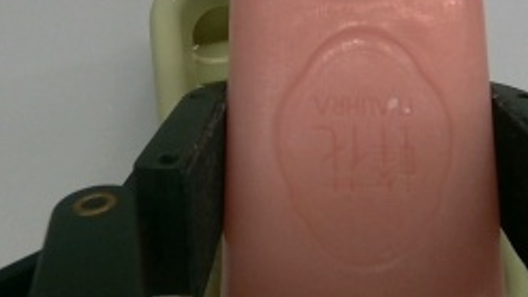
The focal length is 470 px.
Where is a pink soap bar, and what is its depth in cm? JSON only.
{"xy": [364, 251], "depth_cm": 7.7}
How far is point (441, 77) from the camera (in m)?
0.082
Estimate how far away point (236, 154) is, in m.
0.081
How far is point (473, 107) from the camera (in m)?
0.083
